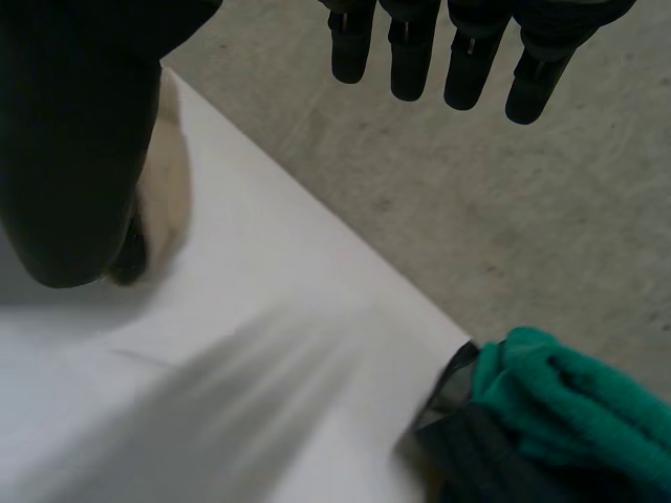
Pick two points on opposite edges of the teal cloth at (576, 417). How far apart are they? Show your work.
Real size ≈ 6.7 cm
Opposite edges: (552, 463), (605, 365)
Apparent size = √((605 - 552)² + (463 - 365)²) = 111 px
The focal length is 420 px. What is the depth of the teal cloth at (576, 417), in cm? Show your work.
Depth = focal length × real size / apparent size = 420 × 6.7 / 111 = 25.4 cm
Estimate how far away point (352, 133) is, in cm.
70.5
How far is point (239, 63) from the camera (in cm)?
75.8
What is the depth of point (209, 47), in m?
0.776
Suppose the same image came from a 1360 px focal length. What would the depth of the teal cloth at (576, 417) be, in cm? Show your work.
Depth = focal length × real size / apparent size = 1360 × 6.7 / 111 = 82.1 cm
